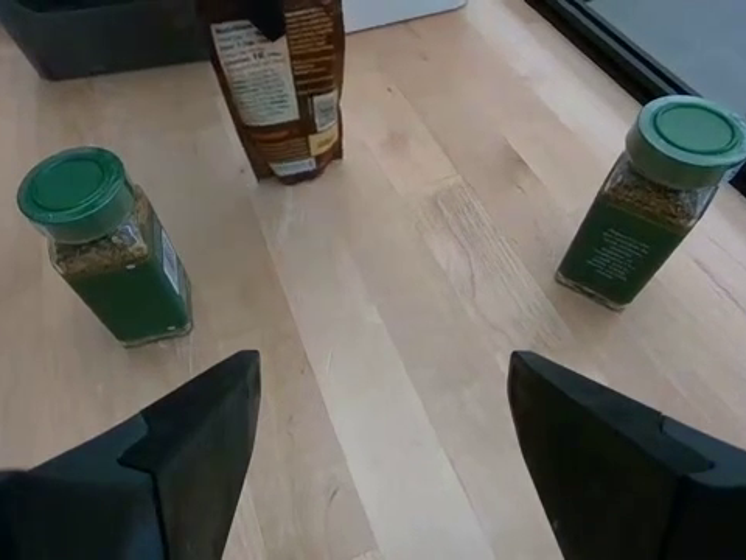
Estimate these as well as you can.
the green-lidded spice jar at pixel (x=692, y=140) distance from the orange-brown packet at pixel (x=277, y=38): 0.20 meters.
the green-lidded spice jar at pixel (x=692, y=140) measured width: 0.04 meters.
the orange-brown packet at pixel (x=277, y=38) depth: 0.26 meters.
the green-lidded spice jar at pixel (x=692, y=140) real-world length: 0.11 meters.
